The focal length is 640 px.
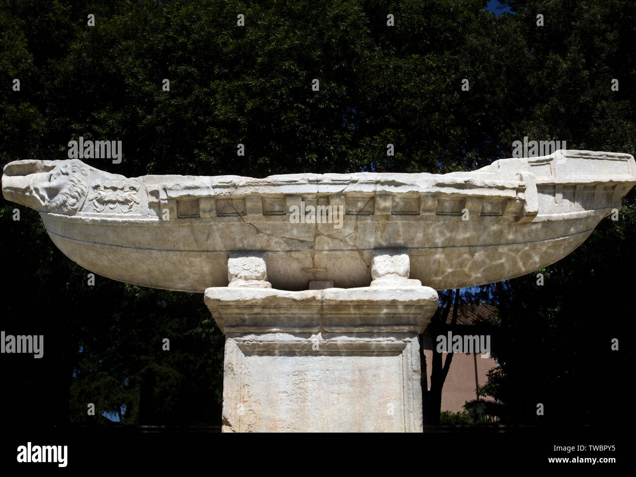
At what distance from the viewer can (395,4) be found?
46.7 ft

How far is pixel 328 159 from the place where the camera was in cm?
1184

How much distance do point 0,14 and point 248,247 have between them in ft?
38.2

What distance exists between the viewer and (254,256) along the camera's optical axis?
4.96 metres

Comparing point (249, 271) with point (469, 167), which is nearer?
point (249, 271)

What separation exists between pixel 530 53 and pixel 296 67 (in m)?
5.64

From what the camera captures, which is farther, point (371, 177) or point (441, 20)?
point (441, 20)

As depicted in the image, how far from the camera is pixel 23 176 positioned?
17.6 feet

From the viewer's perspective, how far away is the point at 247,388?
4.61 metres

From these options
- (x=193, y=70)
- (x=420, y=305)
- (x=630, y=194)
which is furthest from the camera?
(x=193, y=70)

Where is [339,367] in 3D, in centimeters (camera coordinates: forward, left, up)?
(466, -16, -95)

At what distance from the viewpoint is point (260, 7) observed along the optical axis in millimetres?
13669

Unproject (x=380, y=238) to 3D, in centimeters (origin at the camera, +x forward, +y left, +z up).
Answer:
(494, -48, 0)

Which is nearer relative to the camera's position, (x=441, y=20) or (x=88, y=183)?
(x=88, y=183)

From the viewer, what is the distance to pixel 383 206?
477cm

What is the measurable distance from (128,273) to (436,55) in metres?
10.3

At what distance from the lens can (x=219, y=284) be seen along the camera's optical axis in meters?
5.30

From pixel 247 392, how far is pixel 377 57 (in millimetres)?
9761

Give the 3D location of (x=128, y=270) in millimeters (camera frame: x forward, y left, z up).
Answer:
(5304, 1584, -265)

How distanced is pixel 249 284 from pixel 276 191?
743 mm

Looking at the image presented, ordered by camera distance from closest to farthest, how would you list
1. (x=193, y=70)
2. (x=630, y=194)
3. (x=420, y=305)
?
(x=420, y=305), (x=630, y=194), (x=193, y=70)

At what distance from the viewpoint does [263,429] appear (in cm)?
452

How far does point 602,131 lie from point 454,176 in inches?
311
